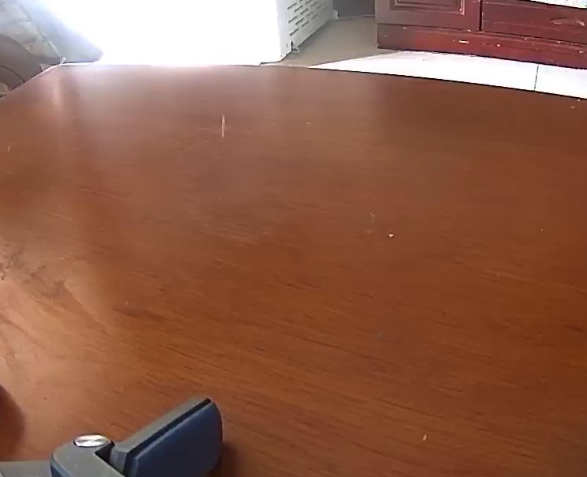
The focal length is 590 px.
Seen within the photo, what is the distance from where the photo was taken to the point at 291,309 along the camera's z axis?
0.731ft

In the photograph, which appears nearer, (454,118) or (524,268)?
(524,268)

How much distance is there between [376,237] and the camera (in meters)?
0.25

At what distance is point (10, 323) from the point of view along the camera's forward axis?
23.7cm

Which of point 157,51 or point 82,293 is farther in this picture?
point 157,51

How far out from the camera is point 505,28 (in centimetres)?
164.5

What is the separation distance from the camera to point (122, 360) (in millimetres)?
213

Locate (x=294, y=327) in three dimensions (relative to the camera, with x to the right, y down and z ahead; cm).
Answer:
(0.0, 3.2, 21.5)

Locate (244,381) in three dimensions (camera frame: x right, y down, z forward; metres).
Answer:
(-0.018, 0.048, 0.197)

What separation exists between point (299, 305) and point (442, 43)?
1.72 meters

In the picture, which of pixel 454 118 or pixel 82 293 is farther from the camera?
pixel 454 118

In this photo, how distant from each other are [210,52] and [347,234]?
176.0 centimetres

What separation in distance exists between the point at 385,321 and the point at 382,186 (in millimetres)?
93

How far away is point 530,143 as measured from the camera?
304 millimetres

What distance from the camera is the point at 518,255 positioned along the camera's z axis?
23.0 cm

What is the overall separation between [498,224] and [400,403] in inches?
4.18

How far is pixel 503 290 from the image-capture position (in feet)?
0.70

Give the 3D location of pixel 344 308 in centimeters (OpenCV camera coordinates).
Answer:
(1.9, 2.6, 21.9)

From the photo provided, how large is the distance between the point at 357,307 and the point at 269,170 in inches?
4.56

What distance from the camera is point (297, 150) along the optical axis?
12.77 inches

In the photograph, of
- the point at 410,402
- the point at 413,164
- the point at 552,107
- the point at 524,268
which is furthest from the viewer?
the point at 552,107

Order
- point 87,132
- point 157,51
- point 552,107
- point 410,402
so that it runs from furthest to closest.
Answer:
1. point 157,51
2. point 87,132
3. point 552,107
4. point 410,402
